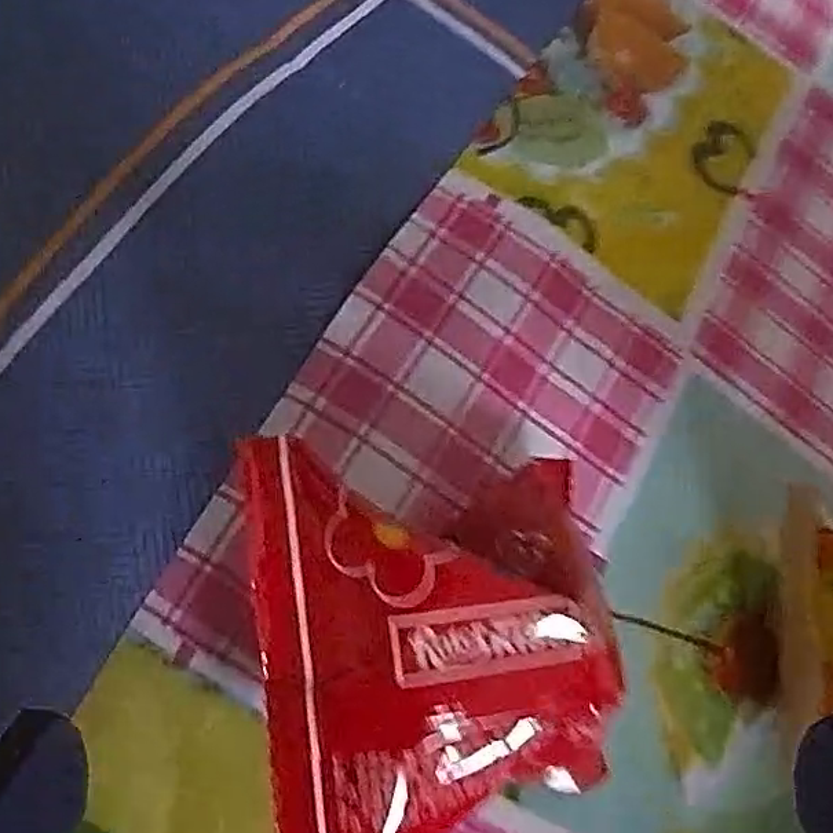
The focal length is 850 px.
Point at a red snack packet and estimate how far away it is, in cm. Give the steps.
Position in the image: (427, 678)
Edge pixels: (263, 681), (611, 644)
Size in the image = sqrt((611 - 263)**2 + (681 - 644)**2) = 350 px
Actual size ~ 5.3 cm
Distance = focal length * actual size / size in the image = 850 * 5.3 / 350 = 12.9 cm
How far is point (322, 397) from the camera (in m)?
0.18
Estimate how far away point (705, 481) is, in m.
0.20
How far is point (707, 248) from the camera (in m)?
0.22
